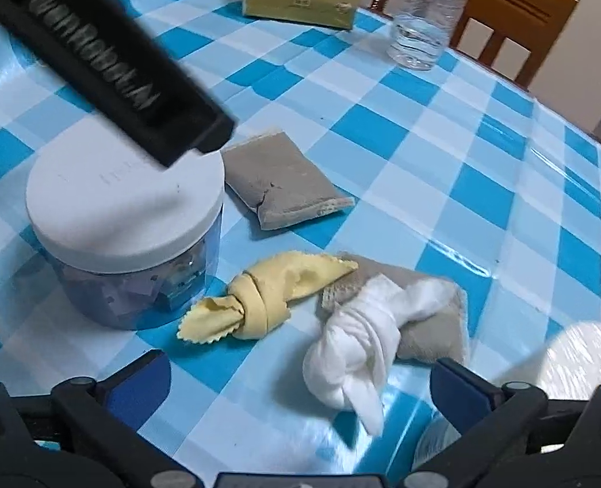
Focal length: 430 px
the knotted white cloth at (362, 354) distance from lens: 19.1cm
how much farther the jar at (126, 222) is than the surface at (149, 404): 5.5cm
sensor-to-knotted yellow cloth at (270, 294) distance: 21.6cm
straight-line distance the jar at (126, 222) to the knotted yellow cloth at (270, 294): 8.2cm
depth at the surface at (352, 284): 24.1cm
